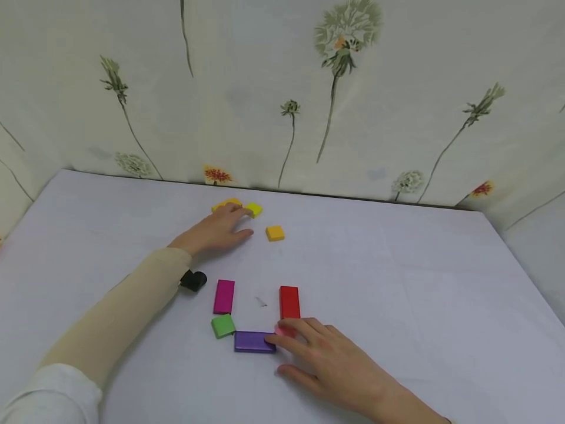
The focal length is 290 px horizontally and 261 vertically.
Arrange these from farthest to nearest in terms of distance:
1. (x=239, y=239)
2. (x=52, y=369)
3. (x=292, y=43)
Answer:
(x=239, y=239)
(x=292, y=43)
(x=52, y=369)

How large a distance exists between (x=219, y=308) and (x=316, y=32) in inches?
18.64

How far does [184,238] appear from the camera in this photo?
45.5 centimetres

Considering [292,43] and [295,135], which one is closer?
[292,43]

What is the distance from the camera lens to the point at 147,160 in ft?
1.902

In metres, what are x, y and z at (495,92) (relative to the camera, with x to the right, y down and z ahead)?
(0.338, -0.213, 0.526)

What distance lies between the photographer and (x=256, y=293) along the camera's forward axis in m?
0.492

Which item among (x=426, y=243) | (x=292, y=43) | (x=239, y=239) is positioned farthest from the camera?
(x=426, y=243)

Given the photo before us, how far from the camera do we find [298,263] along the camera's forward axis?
21.80 inches

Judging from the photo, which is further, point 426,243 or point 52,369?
point 426,243

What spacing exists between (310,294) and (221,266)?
0.545ft

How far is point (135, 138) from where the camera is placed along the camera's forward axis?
0.526 meters

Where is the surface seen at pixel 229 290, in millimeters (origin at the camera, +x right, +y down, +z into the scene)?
(-90, 145, 479)

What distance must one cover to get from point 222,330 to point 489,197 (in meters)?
0.700

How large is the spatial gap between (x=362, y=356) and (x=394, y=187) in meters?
0.452

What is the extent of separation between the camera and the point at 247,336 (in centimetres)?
43.9

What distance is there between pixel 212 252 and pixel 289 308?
0.547 feet

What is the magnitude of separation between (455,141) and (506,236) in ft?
0.919

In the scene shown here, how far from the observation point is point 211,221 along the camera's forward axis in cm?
49.7

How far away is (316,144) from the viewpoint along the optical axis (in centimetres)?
57.2

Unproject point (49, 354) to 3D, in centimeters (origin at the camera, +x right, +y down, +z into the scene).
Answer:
(-24.8, 16.9, 27.9)

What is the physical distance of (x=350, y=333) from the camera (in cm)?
48.8
